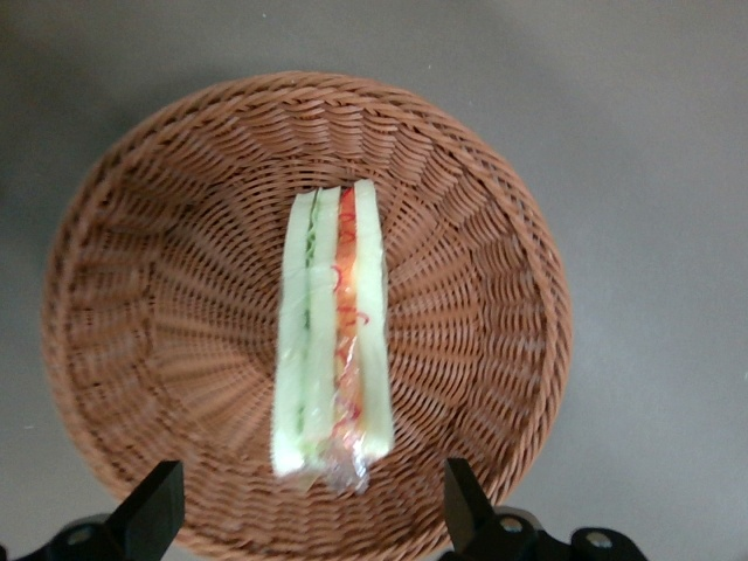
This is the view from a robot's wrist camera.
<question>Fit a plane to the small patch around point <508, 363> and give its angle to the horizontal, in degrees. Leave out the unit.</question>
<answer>62</answer>
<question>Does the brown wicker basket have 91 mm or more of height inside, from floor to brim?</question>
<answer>nope</answer>
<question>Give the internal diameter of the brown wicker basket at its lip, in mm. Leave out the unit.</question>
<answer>267</answer>
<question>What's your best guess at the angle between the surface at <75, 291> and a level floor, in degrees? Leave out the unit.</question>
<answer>68</answer>
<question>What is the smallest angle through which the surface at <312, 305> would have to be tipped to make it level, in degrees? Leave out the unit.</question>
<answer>40</answer>
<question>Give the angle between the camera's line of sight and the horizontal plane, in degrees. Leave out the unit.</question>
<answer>81</answer>
